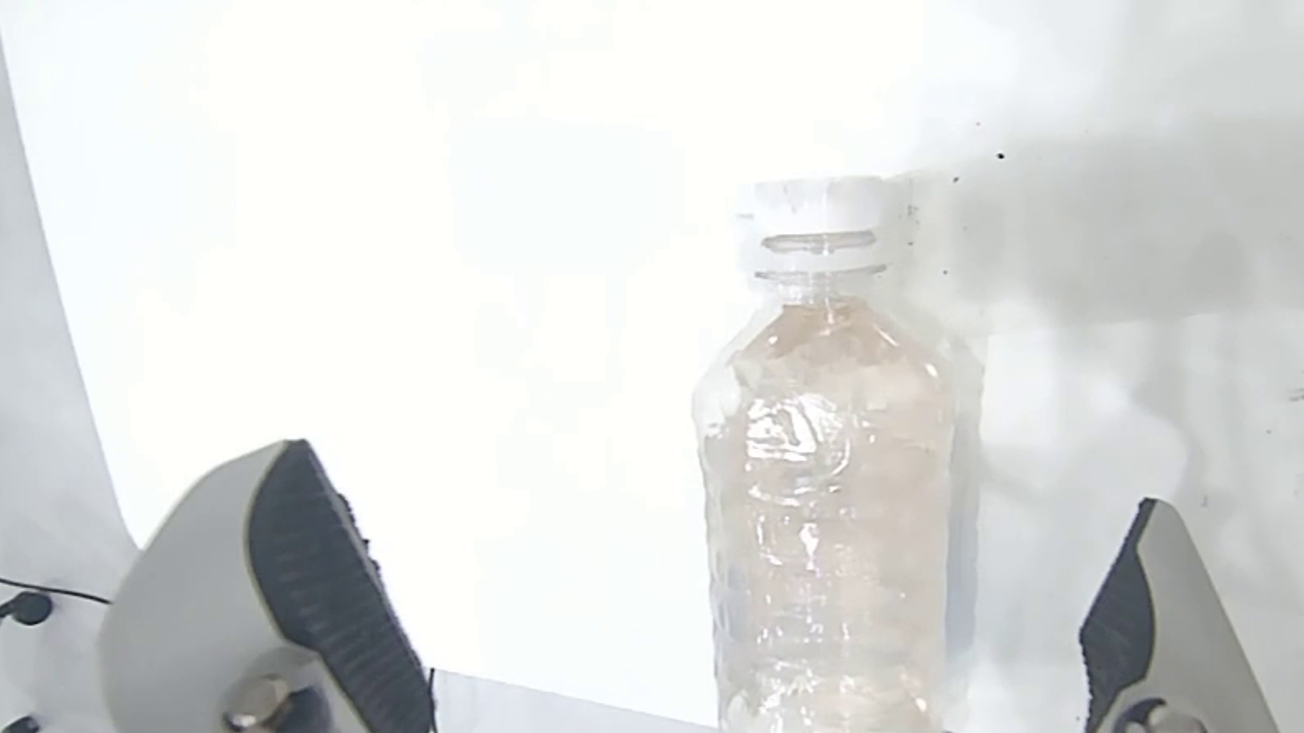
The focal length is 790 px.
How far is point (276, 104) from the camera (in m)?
0.243
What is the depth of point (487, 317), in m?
0.252
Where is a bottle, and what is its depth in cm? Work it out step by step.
Position in the image: (826, 415)
Opposite edges: (707, 528), (949, 512)
Size in pixels = sqrt((949 - 707)^2 + (528 - 512)^2) = 243 px
Physical size: about 6.3 cm
Depth = focal length * physical size / size in pixels = 790 * 6.3 / 243 = 20.5 cm
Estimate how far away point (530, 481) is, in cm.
27.1
